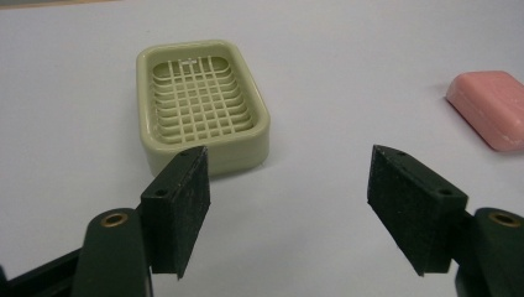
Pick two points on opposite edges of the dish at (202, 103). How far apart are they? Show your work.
Actual size ≈ 8.4 cm
Edge pixels: (139, 114), (264, 103)
Size in pixels = √((264 - 139)² + (114 - 103)²) = 125 px
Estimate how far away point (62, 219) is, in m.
0.161
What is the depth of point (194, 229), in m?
0.085
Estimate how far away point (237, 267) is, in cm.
15.1
